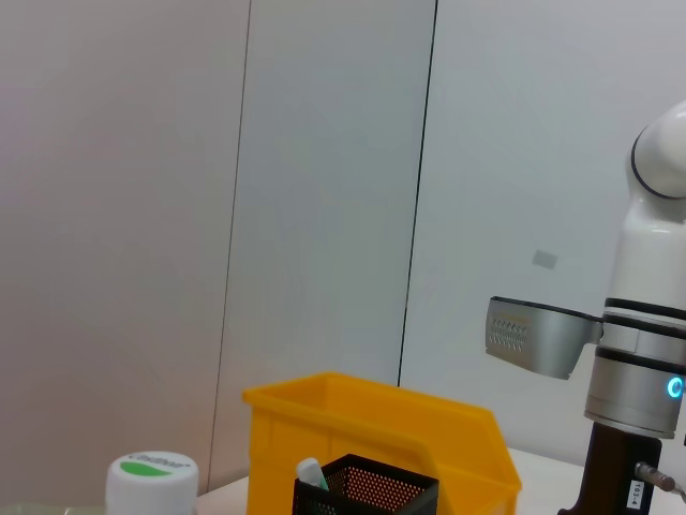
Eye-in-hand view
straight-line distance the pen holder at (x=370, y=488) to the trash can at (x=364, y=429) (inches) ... 2.3
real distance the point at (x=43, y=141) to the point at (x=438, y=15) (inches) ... 26.6
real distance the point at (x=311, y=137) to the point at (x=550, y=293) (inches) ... 15.4
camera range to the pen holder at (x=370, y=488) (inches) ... 18.3
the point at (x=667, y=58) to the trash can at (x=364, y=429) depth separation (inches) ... 11.9
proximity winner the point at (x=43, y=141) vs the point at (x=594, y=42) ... point at (x=43, y=141)
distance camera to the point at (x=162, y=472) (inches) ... 9.2
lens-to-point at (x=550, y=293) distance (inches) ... 34.7
